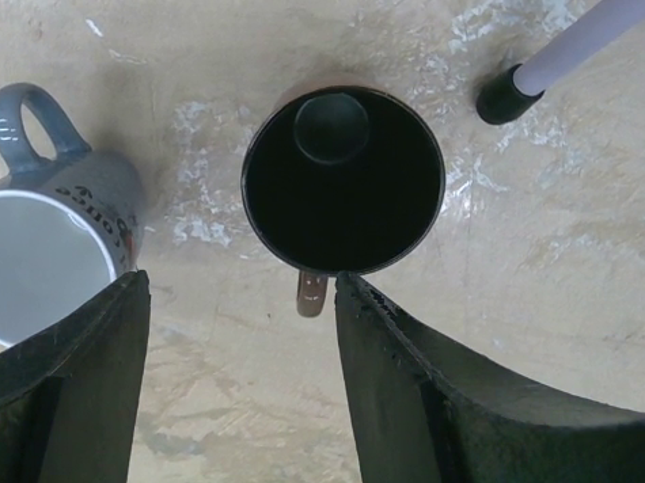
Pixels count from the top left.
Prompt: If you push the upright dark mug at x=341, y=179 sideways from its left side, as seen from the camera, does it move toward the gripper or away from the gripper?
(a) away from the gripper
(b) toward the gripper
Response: a

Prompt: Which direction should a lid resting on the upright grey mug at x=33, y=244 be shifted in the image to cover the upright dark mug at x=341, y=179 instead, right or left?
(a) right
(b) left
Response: a

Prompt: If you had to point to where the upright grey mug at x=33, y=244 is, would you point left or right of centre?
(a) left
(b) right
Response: a

